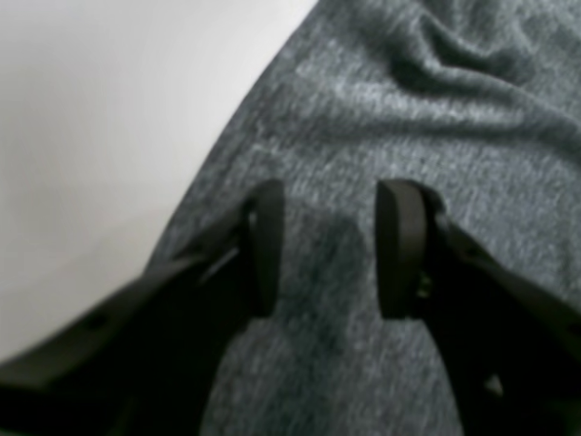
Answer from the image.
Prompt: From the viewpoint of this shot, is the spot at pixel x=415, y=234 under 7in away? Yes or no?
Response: yes

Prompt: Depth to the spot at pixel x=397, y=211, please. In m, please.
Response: approximately 0.089m

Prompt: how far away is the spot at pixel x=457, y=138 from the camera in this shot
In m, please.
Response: approximately 0.156m

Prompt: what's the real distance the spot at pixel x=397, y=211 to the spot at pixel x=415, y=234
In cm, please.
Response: approximately 0.8cm

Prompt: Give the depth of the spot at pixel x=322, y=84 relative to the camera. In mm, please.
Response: approximately 133mm

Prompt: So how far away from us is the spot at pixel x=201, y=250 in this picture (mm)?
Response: approximately 85mm

